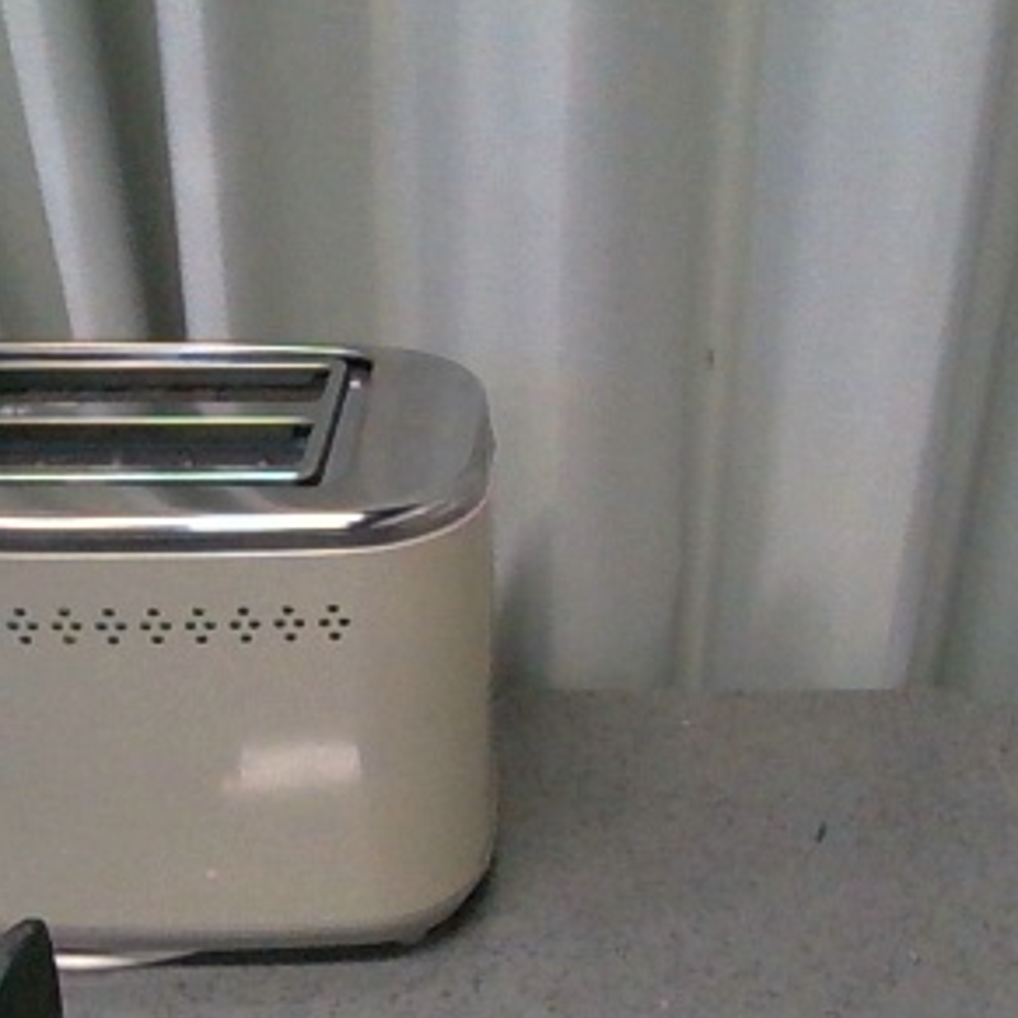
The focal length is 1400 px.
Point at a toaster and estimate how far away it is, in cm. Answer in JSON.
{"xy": [120, 669], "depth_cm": 42.3}
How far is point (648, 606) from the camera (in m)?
0.660
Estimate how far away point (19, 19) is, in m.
0.522
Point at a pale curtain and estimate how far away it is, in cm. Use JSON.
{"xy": [942, 211], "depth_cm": 53.6}
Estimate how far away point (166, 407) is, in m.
0.474
